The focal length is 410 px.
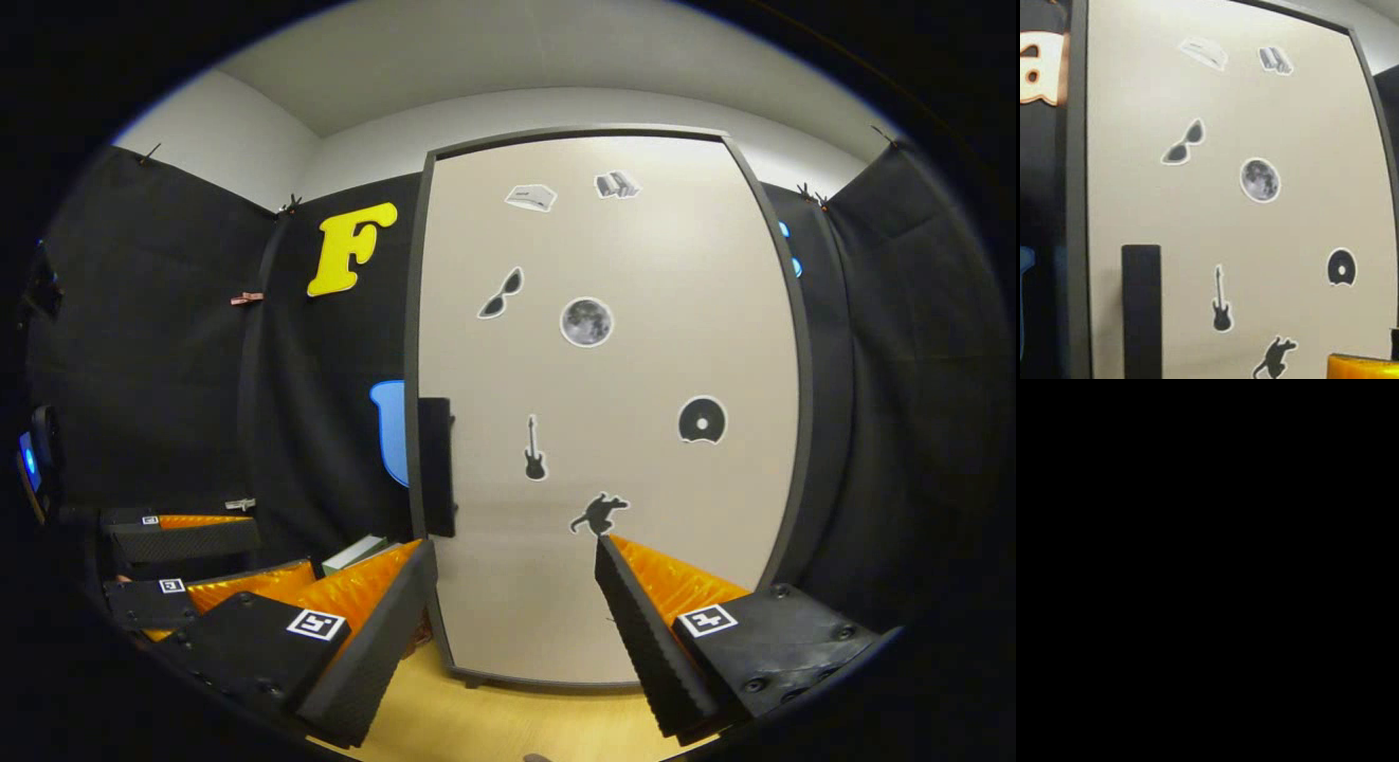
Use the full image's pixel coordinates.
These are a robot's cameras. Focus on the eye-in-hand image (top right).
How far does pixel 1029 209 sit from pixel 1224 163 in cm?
47.0

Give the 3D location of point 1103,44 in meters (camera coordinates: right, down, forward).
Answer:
(-0.098, -0.174, 0.377)

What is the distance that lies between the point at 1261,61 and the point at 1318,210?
20.4 cm

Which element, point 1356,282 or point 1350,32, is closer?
point 1356,282

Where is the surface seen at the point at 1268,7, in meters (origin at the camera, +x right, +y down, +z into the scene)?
(0.093, -0.283, 0.494)

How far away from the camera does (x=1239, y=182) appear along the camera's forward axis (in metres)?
0.39

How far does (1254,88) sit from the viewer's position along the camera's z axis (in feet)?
1.42

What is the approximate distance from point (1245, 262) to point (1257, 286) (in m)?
0.03

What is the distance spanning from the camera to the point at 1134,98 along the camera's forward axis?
371 mm

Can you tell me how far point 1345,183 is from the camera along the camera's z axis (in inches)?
17.70

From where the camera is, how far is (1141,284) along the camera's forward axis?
0.29 metres

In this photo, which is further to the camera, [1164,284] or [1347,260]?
[1347,260]

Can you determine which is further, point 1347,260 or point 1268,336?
point 1347,260

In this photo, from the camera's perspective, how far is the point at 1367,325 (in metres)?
0.41

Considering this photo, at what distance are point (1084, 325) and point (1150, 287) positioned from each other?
0.229 feet

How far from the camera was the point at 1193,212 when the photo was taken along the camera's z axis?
363 millimetres

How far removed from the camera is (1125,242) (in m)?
0.33
